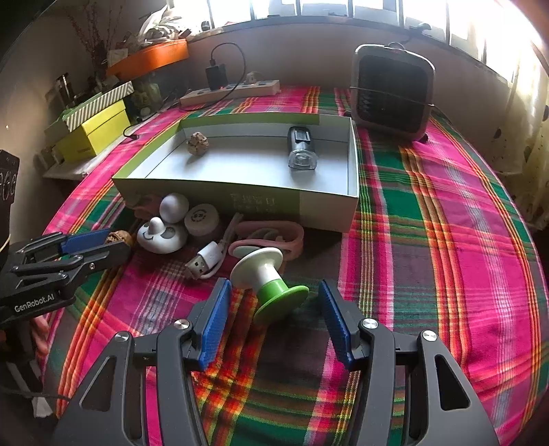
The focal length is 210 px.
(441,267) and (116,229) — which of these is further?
(116,229)

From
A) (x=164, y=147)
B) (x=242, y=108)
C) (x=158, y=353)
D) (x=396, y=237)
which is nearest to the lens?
(x=158, y=353)

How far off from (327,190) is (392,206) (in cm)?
6.0

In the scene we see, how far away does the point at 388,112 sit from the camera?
21.6 cm

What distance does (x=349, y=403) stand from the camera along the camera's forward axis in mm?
79

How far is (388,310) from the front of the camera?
0.110 metres

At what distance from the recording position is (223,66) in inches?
15.99

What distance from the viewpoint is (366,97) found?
220 mm

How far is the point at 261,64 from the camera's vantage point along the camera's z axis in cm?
46.8

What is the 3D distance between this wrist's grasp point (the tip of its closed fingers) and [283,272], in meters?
0.013

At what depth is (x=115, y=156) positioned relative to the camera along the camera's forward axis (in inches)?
12.39

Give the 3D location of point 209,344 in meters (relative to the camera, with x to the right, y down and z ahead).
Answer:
(-0.025, 0.044, 0.070)

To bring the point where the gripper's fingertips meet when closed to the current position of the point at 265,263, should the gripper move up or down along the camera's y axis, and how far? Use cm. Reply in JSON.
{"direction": "up", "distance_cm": 1.9}

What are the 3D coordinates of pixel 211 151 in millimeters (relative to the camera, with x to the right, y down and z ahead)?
(-78, -100, 247)

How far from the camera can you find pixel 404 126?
216mm

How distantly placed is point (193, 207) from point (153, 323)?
0.093 meters

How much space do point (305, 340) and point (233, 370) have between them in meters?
0.044

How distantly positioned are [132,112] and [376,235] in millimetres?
738

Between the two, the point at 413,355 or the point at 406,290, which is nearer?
the point at 413,355

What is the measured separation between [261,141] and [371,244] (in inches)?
7.09

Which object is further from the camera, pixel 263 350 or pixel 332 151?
pixel 332 151

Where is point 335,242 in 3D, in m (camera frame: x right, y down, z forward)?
(0.045, 0.009, 0.147)

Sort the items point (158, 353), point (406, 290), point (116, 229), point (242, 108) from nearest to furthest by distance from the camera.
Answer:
point (158, 353)
point (406, 290)
point (116, 229)
point (242, 108)

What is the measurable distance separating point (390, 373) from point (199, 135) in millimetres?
270

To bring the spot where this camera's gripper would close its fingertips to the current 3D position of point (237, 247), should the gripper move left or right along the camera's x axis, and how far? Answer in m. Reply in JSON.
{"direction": "left", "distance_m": 0.023}

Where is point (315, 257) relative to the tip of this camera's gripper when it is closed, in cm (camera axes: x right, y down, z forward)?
(2.8, -1.8, 1.2)

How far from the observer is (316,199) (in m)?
0.131
